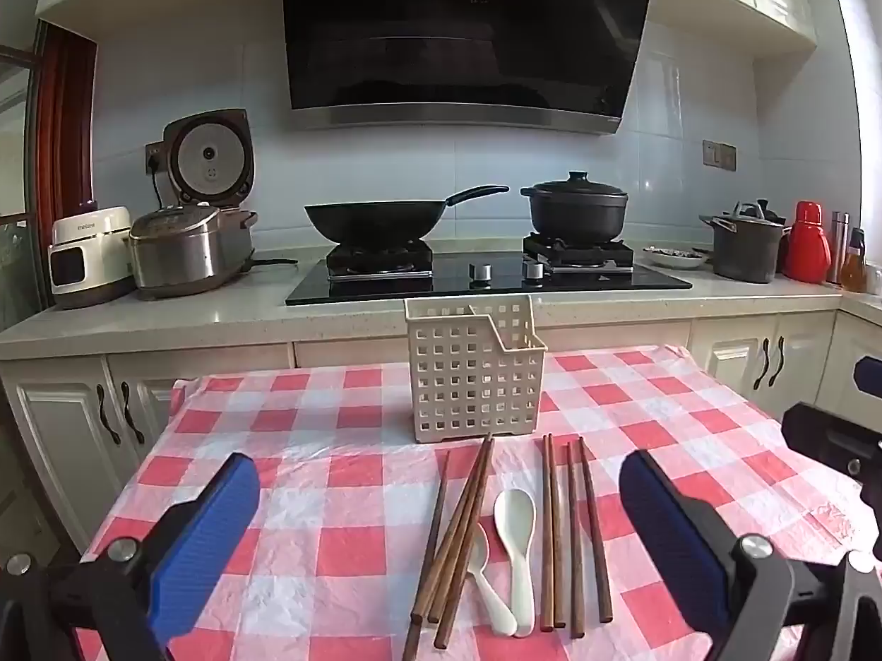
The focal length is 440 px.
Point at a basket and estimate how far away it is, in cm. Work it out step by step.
Location: (475, 349)
Endpoints: (410, 371), (543, 361)
Size in the image = √((543 − 410)² + (371 − 361)²) = 133 px
Physical size ≈ 14.3 cm
Distance = focal length × physical size ÷ size in the image = 440 × 14.3 ÷ 133 = 47.3 cm
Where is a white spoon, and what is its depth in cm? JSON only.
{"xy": [514, 509], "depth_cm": 35.4}
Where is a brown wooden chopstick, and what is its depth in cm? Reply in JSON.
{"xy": [589, 483], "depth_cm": 39.6}
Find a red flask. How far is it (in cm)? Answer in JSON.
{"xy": [808, 251], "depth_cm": 91.4}
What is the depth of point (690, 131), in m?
1.225
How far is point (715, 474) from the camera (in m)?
0.385
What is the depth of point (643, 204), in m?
1.293
